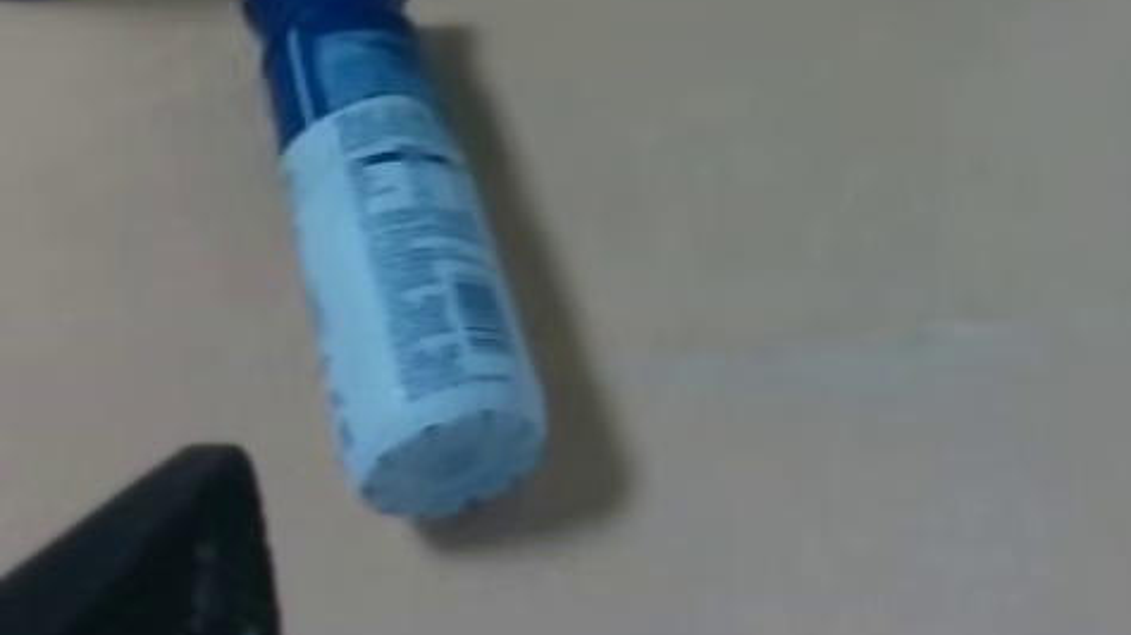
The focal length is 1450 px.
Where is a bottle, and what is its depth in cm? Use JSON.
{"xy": [437, 404], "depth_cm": 34.8}
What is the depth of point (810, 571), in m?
0.36
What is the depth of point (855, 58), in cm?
47.6
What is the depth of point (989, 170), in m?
0.45
